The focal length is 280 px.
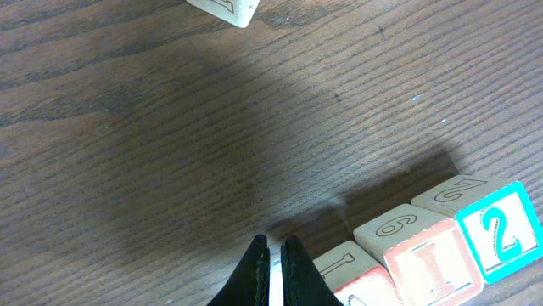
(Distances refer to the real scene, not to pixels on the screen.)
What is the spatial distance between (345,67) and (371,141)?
3.6 cm

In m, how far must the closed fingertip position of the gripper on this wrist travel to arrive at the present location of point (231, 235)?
0.03

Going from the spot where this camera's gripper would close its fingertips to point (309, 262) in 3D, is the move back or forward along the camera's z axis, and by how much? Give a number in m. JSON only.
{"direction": "back", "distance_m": 0.021}

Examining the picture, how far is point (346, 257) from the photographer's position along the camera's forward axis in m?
0.11

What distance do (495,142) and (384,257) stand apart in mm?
89

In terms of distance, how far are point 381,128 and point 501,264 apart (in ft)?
0.22

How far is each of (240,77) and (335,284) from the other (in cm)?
9.2

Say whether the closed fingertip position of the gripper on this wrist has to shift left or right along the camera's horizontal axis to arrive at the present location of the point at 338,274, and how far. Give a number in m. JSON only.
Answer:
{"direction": "right", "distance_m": 0.025}

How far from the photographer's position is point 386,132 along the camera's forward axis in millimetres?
128

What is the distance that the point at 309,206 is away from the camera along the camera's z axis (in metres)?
0.12

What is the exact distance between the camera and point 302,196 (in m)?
0.12

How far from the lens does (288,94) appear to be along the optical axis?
0.408 feet

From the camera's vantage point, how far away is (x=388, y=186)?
0.420 feet

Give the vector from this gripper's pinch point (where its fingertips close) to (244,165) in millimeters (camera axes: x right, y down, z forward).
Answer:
(-12, -29, 27)

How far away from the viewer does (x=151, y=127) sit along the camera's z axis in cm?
11.9

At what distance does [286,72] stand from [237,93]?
0.079ft

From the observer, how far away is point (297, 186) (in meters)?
0.12

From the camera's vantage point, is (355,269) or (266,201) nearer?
(355,269)

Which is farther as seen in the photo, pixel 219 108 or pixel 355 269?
pixel 219 108

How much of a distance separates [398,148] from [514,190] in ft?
0.15

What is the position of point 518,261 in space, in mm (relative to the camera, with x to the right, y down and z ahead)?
(91, 40, 101)

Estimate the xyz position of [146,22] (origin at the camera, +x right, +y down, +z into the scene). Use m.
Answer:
(-0.055, -0.057, 0.119)

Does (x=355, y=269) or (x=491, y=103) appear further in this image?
(x=491, y=103)

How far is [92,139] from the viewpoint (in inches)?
4.60

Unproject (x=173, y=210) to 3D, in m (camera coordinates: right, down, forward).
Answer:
(-0.043, 0.025, 0.120)
